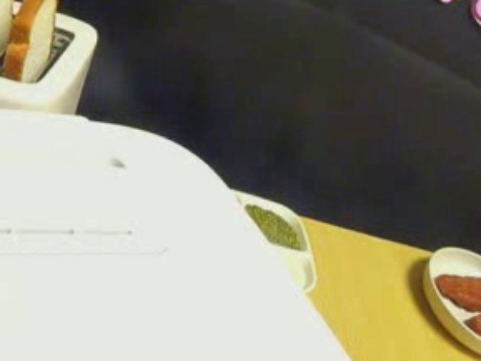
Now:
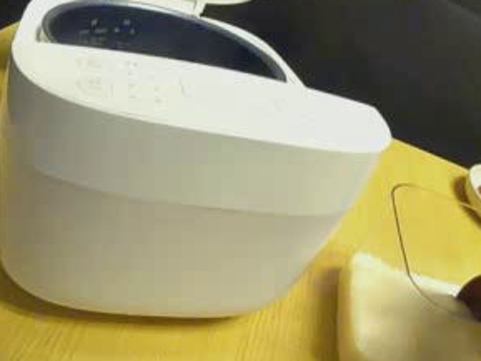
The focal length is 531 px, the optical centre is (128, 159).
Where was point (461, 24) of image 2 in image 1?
[416, 75]
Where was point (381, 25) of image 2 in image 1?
[319, 86]
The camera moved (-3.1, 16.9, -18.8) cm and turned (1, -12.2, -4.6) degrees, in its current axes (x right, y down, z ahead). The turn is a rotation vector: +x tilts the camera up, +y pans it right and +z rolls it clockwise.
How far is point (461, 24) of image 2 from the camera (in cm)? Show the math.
In image 1: (416, 75)
Lens distortion: too large to triangulate
Estimated depth ≈ 69.3 cm
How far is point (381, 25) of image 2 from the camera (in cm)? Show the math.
In image 1: (319, 86)
Lens distortion: too large to triangulate
Estimated depth ≈ 73.6 cm
